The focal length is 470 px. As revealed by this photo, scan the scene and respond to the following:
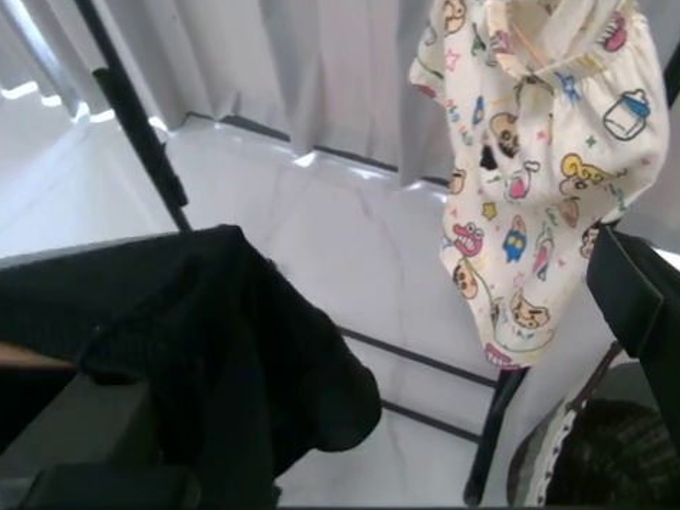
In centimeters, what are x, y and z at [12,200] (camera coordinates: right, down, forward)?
(-107.6, -18.1, 162.9)

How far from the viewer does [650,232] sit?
1.27 metres

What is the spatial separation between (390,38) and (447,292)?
72.3 cm

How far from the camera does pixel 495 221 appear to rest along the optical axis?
0.58 m

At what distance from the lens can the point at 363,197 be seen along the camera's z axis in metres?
1.53

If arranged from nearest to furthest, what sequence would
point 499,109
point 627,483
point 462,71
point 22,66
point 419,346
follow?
point 499,109 < point 462,71 < point 627,483 < point 419,346 < point 22,66

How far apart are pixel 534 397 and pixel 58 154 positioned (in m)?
1.77

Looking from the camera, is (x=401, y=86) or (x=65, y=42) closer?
(x=401, y=86)

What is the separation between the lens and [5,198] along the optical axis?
1635 mm

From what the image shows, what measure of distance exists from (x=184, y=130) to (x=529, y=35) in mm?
1613

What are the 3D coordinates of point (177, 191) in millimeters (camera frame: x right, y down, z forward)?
(-307, -121, 918)

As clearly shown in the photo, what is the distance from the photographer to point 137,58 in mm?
1588

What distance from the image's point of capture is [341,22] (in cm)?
130.2

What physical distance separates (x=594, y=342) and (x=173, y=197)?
3.509 ft

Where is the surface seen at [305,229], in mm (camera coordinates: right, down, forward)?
(-104, -81, 1480)

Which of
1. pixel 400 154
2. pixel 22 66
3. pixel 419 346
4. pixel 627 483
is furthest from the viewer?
pixel 22 66

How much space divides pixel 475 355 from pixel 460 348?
4.1 cm

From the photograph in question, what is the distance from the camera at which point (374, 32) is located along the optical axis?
4.194 feet

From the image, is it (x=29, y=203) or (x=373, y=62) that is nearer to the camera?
(x=373, y=62)

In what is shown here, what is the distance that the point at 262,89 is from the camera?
165.0 cm

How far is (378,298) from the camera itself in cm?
130.4

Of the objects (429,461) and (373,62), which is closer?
(429,461)

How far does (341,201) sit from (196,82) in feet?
2.29
